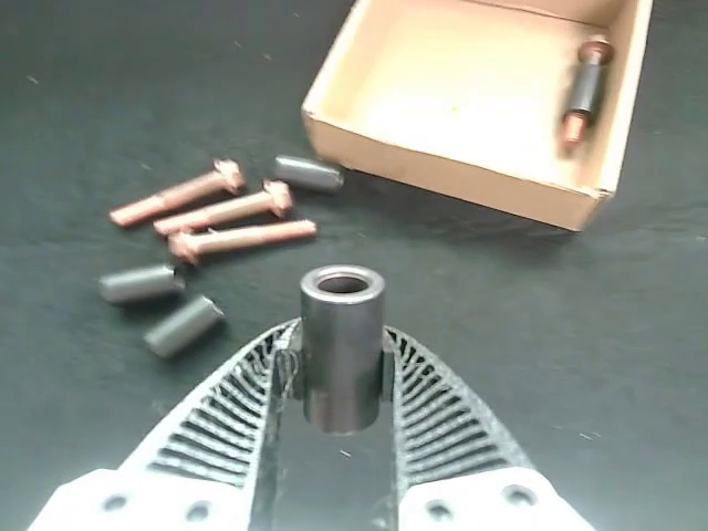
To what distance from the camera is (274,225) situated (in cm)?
28.6

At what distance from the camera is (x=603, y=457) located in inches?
8.96

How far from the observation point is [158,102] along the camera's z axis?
34.0 centimetres

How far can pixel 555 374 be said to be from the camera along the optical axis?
0.244 metres

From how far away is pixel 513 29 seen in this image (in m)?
0.322

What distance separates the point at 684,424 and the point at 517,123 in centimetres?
17.6

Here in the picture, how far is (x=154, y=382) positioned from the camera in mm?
264

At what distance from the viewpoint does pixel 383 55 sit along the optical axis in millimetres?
324

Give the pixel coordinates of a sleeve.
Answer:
(343, 322)

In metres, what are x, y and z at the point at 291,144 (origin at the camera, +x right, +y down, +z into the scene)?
(-0.037, -0.072, 0.315)

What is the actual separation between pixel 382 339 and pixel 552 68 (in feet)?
0.842

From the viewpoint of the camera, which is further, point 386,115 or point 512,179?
point 386,115

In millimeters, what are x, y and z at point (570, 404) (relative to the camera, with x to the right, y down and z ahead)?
(104, 69, 238)

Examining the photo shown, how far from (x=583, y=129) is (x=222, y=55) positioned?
0.240m

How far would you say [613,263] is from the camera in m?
0.263

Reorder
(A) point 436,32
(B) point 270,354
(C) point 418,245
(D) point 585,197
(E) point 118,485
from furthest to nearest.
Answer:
1. (A) point 436,32
2. (C) point 418,245
3. (D) point 585,197
4. (B) point 270,354
5. (E) point 118,485

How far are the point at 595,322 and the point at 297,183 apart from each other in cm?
17.6

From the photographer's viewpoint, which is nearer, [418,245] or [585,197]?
[585,197]
